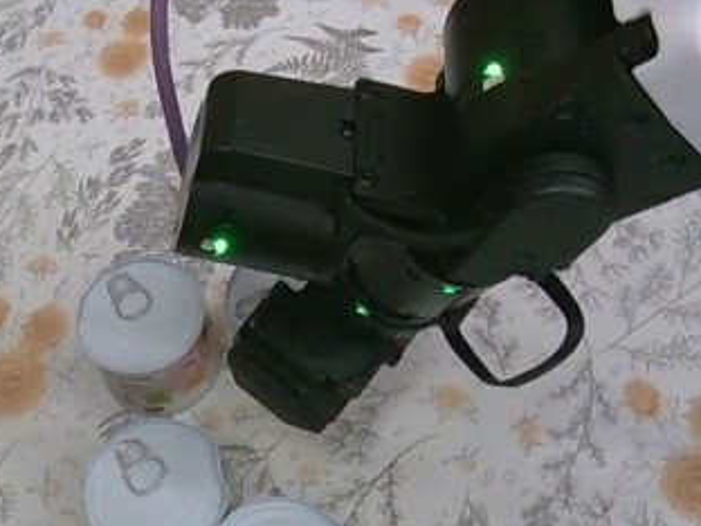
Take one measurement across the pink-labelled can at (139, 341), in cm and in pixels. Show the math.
True size ≈ 6.8 cm
Edge pixels: (91, 359), (207, 316)
Size in pixels = √((207 - 91)² + (359 - 316)²) = 124 px
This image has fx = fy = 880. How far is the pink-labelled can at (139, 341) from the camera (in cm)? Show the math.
Distance from the camera = focal length · true size / size in pixels = 880 · 6.8 / 124 = 48.3 cm
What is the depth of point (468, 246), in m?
0.28
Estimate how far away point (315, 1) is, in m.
0.69
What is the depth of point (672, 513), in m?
0.46
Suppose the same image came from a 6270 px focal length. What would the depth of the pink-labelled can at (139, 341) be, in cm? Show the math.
Distance from the camera = focal length · true size / size in pixels = 6270 · 6.8 / 124 = 343.8 cm
